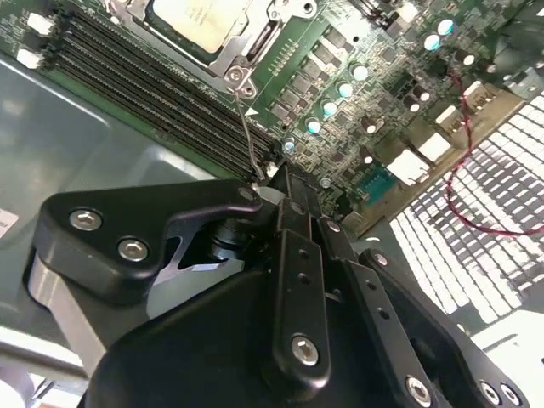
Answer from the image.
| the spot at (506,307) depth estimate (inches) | 5 |
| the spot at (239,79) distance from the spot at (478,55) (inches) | 6 |
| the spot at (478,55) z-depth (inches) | 8 |
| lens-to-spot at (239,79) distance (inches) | 8 |
